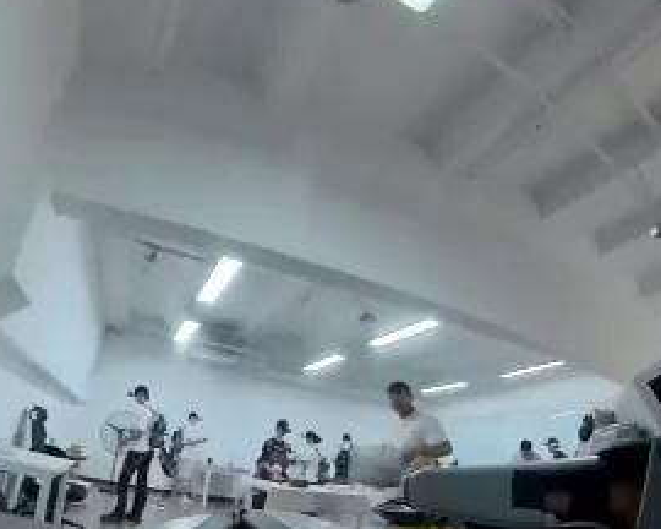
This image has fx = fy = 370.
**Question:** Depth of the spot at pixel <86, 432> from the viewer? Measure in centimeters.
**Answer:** 413

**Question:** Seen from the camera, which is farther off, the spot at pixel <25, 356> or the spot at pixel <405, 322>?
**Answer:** spot at pixel <405, 322>

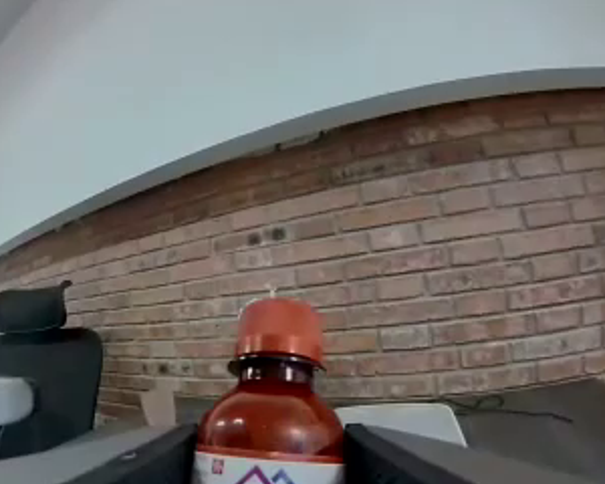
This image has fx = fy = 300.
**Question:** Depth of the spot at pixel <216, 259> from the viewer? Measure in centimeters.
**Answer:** 85

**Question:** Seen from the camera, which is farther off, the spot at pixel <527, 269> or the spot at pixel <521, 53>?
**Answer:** spot at pixel <527, 269>

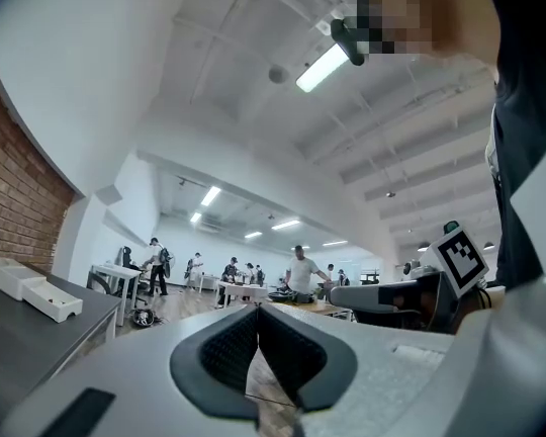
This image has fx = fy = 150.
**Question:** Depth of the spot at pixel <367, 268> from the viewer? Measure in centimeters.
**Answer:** 520

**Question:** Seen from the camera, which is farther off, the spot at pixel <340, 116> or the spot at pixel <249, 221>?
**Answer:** spot at pixel <249, 221>

